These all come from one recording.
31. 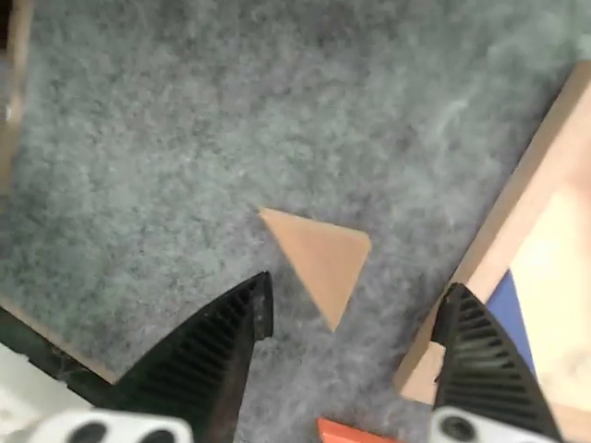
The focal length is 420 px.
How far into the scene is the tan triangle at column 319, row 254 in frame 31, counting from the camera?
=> Roughly 0.143 m.
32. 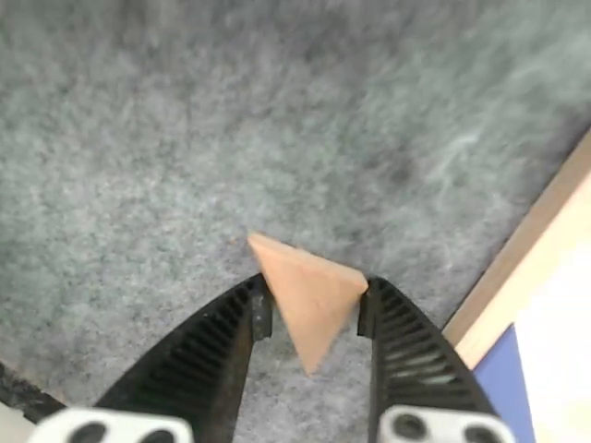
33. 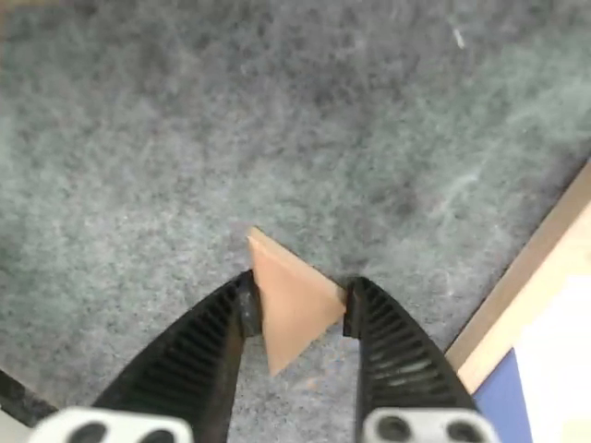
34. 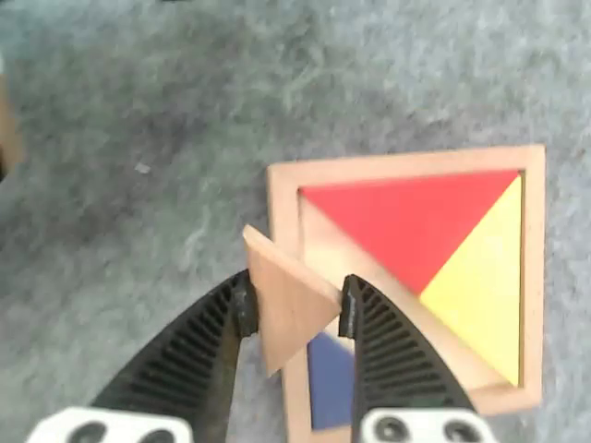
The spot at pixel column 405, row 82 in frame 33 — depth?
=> 0.106 m from the camera.
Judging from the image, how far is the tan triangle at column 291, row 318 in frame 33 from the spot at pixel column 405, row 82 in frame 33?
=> About 0.072 m, straight-line.
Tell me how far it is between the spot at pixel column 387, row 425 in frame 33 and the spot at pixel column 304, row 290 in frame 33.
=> Best guess: 0.050 m.
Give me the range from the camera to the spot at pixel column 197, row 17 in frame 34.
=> Roughly 0.161 m from the viewpoint.
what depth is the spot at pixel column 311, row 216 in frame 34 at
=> I'd estimate 0.172 m.
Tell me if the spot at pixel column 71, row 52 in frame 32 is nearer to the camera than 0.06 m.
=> no
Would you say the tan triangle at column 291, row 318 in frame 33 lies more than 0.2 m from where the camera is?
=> no
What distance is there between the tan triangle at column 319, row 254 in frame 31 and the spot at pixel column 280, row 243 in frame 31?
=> Roughly 0.014 m.
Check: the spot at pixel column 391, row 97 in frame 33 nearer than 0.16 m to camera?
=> yes
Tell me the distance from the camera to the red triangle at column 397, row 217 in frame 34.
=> I'd estimate 0.177 m.
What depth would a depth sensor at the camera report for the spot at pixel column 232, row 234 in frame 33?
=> It's roughly 0.119 m from the lens.
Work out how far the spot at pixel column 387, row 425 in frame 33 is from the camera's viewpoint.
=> Approximately 0.075 m.
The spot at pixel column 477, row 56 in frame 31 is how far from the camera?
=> It's 0.125 m away.
